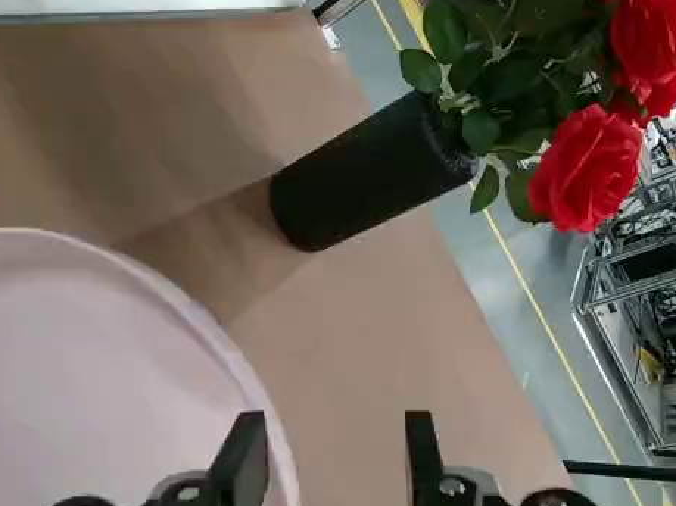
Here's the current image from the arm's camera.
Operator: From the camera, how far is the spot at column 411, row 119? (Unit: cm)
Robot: The camera is 47.5 centimetres from the spot at column 411, row 119.
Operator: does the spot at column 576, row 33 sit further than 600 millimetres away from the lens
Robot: Nope.
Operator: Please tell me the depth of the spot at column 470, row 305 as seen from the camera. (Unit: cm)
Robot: About 83.6 centimetres from the camera.
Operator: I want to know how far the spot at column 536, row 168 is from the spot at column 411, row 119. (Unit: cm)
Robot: Close to 11.8 centimetres.
